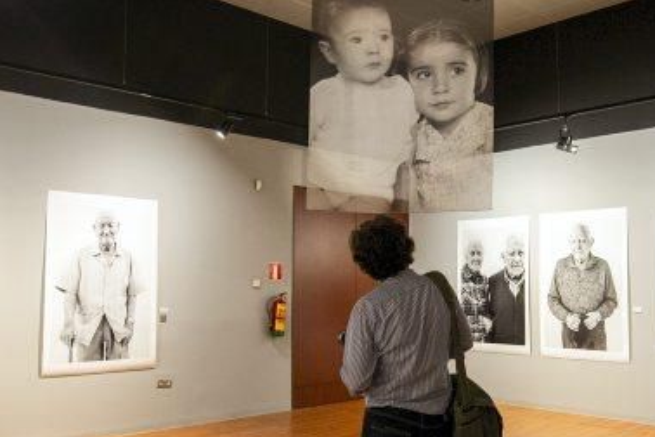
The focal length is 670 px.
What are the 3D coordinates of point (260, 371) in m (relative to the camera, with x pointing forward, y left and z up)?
(8.29, 0.80, -1.89)

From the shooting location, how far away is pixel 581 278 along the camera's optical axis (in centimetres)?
803

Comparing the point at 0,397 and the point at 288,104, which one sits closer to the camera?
the point at 0,397

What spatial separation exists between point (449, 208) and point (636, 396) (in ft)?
14.8

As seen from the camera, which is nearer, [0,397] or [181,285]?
[0,397]

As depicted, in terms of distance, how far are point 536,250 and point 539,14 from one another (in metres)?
2.92

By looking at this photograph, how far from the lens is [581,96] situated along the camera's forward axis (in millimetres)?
7560

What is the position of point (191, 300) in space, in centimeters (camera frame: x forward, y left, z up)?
(774, 153, -94)

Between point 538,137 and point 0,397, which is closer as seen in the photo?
point 0,397

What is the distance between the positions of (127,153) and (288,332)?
2999 millimetres

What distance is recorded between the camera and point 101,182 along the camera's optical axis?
7141mm

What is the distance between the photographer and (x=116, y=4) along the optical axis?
6942 millimetres

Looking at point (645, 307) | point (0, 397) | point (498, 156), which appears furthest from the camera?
point (498, 156)

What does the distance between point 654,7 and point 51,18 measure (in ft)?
20.0

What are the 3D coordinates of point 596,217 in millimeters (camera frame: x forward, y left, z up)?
(7968, -3287, 8)

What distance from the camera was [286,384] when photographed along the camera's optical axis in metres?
8.56

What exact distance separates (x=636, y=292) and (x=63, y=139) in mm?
6463

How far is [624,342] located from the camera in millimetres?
7580

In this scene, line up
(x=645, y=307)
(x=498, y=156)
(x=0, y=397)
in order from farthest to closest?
1. (x=498, y=156)
2. (x=645, y=307)
3. (x=0, y=397)

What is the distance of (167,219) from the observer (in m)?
7.62

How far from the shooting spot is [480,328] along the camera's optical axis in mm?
9166

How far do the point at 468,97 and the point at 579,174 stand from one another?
438 centimetres

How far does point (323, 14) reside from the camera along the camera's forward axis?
4.37 meters
